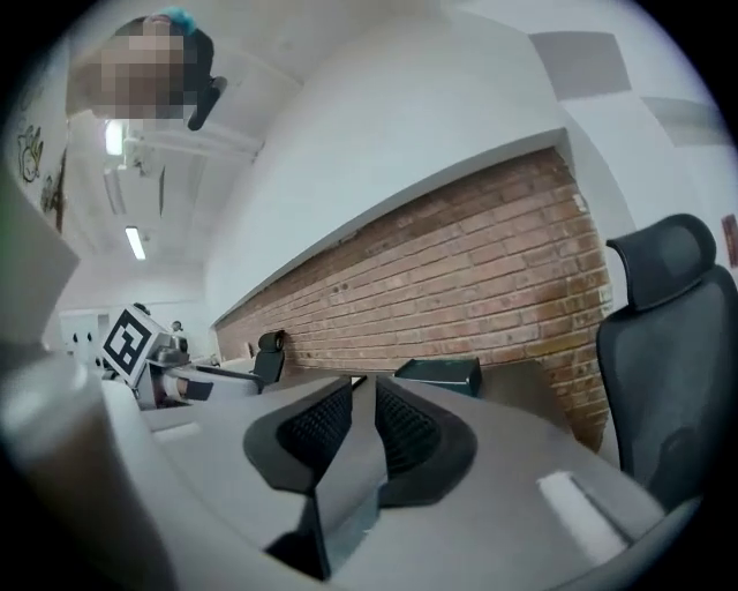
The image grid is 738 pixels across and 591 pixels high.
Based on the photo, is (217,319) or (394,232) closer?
(394,232)

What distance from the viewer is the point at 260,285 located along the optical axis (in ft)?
4.242

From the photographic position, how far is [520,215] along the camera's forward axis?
1.461ft

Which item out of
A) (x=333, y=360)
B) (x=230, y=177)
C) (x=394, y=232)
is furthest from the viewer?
(x=230, y=177)

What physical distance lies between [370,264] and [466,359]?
55.5cm

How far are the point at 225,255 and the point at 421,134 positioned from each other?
251.3 centimetres

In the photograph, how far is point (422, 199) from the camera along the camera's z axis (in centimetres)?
64.1

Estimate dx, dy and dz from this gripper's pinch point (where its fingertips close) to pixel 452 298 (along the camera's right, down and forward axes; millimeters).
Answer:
(331, -32, 499)

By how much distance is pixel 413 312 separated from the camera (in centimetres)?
69.9

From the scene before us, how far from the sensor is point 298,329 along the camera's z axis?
120.0 centimetres

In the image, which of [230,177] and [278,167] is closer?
[278,167]

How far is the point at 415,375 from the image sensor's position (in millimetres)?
501

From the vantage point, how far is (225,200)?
200.3 cm

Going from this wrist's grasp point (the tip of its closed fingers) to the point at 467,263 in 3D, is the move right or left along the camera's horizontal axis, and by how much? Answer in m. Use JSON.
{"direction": "right", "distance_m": 0.374}

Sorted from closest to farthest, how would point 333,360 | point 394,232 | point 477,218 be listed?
point 477,218
point 394,232
point 333,360

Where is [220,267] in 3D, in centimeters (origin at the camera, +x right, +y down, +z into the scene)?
(-212.0, -37.4, 211.5)

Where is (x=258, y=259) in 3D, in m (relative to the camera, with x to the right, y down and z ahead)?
(-0.837, -0.264, 1.236)

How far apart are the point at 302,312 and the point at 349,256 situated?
546 millimetres

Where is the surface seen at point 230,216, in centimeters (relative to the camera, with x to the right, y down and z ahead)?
(-174.2, -98.4, 180.8)

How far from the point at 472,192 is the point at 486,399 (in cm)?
67.7

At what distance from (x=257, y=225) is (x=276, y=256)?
47.1 cm

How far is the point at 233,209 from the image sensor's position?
1.720 meters

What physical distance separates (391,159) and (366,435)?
883 mm

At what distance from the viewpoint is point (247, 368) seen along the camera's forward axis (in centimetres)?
134.1

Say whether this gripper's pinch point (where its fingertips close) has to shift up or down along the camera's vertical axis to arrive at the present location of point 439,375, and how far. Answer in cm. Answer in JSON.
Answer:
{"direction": "down", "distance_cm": 18.8}

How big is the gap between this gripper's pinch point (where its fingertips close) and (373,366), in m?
0.788

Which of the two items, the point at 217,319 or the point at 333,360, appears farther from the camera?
the point at 217,319
